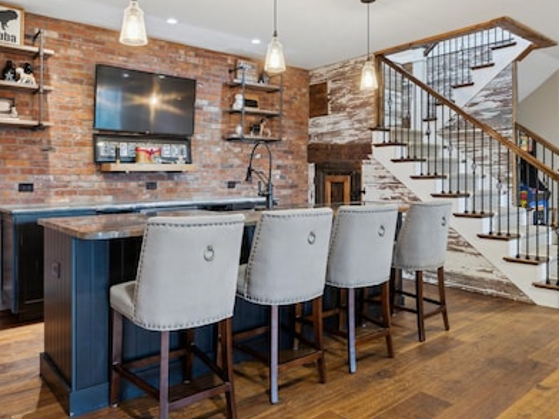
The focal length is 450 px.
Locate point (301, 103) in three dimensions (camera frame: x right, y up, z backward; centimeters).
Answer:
(30, 149, -618)

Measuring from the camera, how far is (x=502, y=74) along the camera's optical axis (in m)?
5.23

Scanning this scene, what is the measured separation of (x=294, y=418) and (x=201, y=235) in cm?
102

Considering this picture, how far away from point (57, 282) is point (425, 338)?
246 cm

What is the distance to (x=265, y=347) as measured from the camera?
3006mm

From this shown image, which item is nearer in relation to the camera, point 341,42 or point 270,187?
point 270,187

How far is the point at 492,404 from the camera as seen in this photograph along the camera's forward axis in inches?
94.9

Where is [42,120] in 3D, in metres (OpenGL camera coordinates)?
(-2.21, 0.83, -4.10)

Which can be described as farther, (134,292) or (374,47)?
(374,47)

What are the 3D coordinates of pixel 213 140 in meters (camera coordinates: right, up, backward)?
(-0.80, 0.84, -5.33)

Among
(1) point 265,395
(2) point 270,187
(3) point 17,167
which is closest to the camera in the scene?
(1) point 265,395

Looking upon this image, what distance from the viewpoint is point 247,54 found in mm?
5440

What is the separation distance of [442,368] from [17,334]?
2982 millimetres

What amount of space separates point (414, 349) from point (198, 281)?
1.79 metres

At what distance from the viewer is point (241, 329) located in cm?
290

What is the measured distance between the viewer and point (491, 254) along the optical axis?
14.4 ft

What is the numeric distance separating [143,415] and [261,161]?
13.0 ft

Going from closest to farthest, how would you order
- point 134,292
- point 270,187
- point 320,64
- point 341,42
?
point 134,292 → point 270,187 → point 341,42 → point 320,64

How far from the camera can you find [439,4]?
3.84m

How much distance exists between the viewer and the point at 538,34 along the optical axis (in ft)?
15.2

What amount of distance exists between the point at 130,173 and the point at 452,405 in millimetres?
3684

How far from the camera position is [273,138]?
561 centimetres
